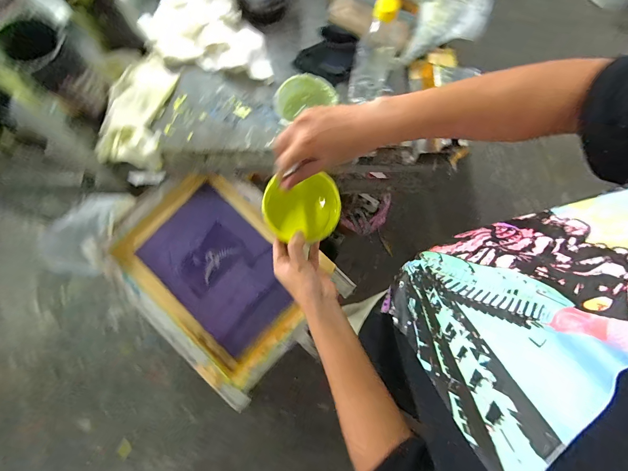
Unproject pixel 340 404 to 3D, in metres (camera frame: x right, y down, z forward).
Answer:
(0.034, 0.215, 0.386)

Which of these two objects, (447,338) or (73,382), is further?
(73,382)

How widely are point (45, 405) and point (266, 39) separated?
1.691 m

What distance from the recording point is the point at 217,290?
70.8cm

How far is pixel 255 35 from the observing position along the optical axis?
0.670m

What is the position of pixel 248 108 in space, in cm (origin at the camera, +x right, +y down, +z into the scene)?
(-13.9, -27.2, 65.0)

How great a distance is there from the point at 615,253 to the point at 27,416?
1921mm

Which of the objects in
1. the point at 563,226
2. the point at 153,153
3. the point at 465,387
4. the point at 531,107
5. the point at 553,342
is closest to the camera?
the point at 553,342

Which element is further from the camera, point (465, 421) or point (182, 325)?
point (182, 325)

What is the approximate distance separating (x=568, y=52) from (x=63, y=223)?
282.2 centimetres

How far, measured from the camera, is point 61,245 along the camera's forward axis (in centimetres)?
106.2

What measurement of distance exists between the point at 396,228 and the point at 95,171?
1.194m

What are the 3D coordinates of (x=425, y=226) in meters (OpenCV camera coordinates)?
(0.535, -0.041, 1.452)

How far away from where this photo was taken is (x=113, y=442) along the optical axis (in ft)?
4.378

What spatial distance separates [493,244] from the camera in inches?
13.65

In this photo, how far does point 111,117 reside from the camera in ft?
1.970

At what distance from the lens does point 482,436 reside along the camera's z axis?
0.208 metres

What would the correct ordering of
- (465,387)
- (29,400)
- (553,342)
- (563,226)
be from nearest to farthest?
(553,342) < (465,387) < (563,226) < (29,400)

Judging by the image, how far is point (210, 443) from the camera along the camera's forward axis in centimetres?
127.3

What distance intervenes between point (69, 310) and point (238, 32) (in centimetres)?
150.3

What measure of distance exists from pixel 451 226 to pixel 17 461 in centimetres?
207.2

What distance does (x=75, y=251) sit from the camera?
3.558 feet

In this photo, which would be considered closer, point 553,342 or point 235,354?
point 553,342
